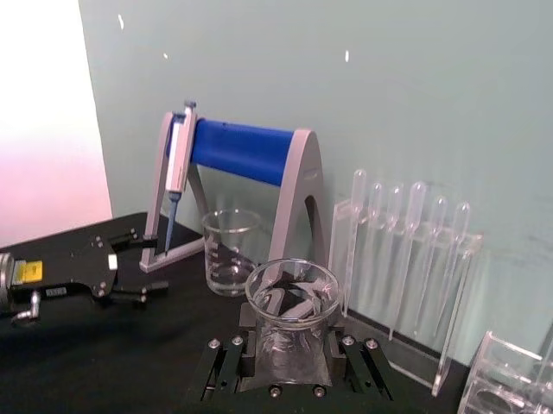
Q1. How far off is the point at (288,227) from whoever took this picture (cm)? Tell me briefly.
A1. Measured from the camera, the point at (288,227) is 40.3 cm away.

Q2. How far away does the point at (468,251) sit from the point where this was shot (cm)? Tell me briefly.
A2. The point at (468,251) is at a depth of 32.6 cm.

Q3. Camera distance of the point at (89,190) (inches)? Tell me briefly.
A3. The point at (89,190) lies at roughly 40.5 in from the camera.

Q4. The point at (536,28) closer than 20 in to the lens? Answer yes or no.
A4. Yes

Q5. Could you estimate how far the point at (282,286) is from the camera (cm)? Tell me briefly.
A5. The range from the camera to the point at (282,286) is 16.5 cm.

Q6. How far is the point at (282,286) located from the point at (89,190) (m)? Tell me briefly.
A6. The straight-line distance between the point at (282,286) and the point at (89,190) is 1.036 m.

